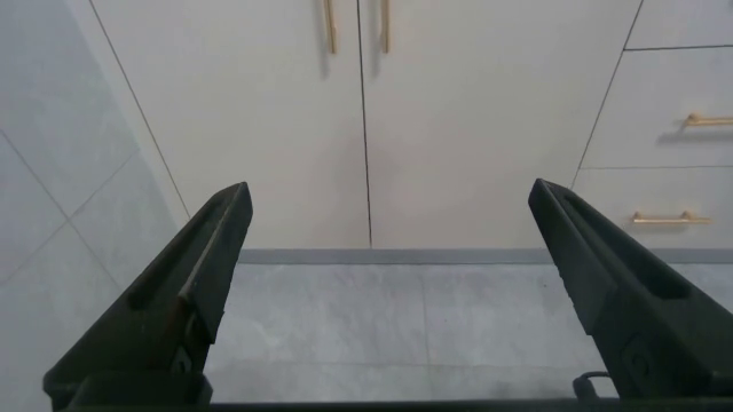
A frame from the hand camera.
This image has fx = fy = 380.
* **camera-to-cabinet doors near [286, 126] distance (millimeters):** 693
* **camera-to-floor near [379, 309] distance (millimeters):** 909
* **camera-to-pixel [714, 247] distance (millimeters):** 876
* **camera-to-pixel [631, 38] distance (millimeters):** 571
